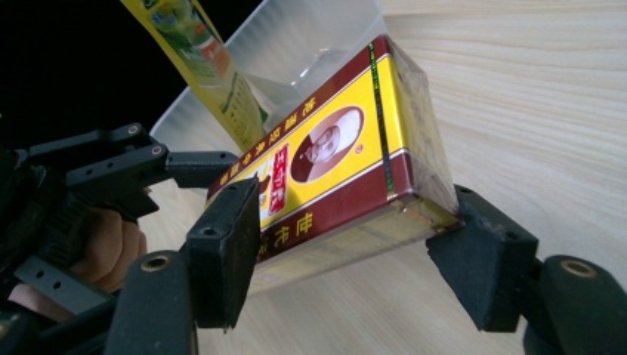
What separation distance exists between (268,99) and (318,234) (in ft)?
1.06

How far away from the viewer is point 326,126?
95 millimetres

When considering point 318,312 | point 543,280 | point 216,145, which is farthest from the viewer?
point 216,145

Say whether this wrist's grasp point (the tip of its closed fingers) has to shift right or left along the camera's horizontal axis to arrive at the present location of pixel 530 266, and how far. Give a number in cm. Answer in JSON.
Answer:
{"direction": "right", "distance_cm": 3.8}

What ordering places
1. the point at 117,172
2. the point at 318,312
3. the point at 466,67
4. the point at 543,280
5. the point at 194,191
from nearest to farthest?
the point at 543,280, the point at 117,172, the point at 318,312, the point at 466,67, the point at 194,191

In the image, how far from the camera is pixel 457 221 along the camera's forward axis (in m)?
0.08

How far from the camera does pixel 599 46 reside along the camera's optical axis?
198 mm

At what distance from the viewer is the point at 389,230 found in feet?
0.26

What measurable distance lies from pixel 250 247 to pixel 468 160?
0.562 feet

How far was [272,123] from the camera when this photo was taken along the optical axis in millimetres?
380

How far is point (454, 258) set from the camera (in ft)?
0.28

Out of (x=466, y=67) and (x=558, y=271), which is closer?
(x=558, y=271)

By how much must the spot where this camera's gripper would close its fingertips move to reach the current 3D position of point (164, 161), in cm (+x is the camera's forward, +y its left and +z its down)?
(5.6, 8.6, -1.7)

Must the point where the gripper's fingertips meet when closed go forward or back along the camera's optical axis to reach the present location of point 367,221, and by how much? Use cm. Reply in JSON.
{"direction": "back", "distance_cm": 3.8}

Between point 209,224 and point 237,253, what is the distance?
10mm

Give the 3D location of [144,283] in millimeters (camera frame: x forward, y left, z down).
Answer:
(61, 32, 20)

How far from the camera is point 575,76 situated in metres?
0.20

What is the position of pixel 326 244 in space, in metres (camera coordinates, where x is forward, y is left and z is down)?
(0.085, -0.004, 0.017)

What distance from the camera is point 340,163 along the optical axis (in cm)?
8.4

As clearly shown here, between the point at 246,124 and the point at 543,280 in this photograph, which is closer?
the point at 543,280

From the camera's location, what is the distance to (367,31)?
272 millimetres

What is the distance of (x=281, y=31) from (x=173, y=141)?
0.575 ft

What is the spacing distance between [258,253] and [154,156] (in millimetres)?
102

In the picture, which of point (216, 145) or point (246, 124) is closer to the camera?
point (246, 124)

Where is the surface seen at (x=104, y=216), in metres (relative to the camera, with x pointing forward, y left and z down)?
(0.183, 0.119, 0.022)

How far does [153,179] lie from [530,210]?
20.4 cm

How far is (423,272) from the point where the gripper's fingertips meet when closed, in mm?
104
